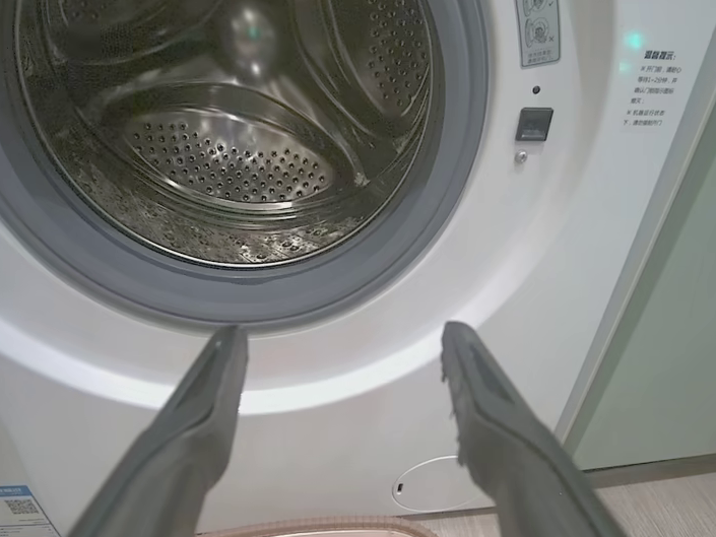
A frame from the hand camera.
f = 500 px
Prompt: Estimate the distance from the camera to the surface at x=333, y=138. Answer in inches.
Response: 28.5in.

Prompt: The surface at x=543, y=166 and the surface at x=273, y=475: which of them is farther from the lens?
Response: The surface at x=273, y=475.

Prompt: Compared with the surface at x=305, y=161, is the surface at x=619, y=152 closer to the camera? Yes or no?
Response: Yes.

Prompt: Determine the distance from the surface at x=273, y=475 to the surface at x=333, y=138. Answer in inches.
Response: 17.9in.

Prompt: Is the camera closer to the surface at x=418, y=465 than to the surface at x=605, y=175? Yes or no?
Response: No.

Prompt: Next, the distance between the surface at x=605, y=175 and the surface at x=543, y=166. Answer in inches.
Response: 1.6in.

